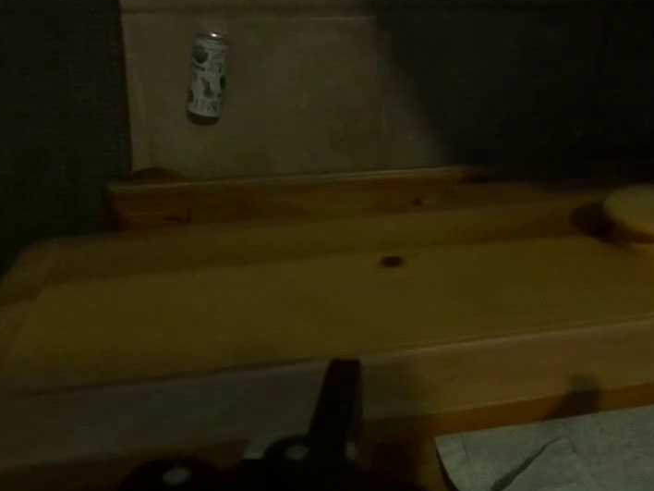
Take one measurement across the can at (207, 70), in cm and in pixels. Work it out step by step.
Actual size ≈ 10.6 cm
Endpoints: (204, 119), (211, 31)
Size in the image = √((211 - 204)² + (119 - 31)²) = 88 px
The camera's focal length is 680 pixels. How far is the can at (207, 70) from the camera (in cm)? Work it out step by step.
Depth = focal length × actual size / size in the image = 680 × 10.6 / 88 = 81.9 cm
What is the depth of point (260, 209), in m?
0.807
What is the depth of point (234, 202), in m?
0.822
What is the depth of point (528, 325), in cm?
23.8
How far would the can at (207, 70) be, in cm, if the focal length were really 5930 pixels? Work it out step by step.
Depth = focal length × actual size / size in the image = 5930 × 10.6 / 88 = 714.3 cm
